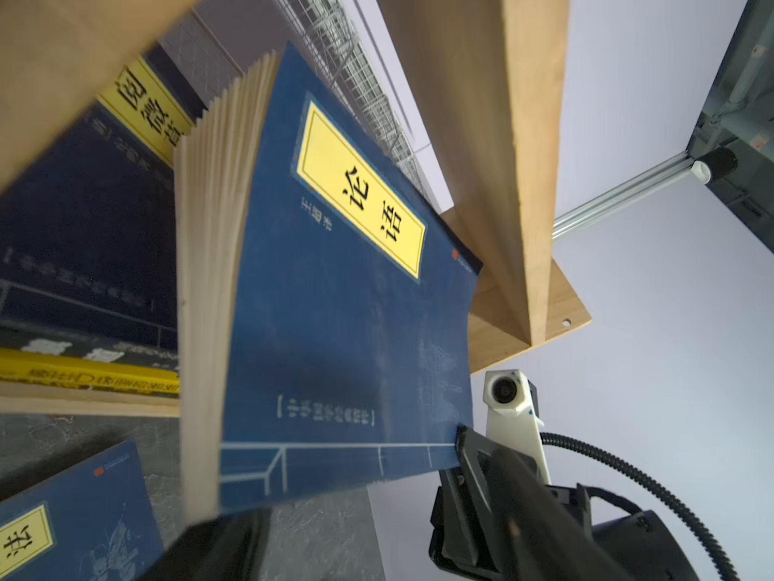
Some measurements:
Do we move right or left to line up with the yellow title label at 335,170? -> Left.
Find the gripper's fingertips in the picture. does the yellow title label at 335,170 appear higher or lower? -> Higher.
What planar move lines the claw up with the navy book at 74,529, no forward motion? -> Left 24.8 cm, down 20.3 cm.
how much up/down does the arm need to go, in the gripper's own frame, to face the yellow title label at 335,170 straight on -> Up 7.0 cm.
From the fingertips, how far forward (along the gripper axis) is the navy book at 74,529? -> 10.0 cm.
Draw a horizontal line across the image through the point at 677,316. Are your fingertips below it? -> Yes.
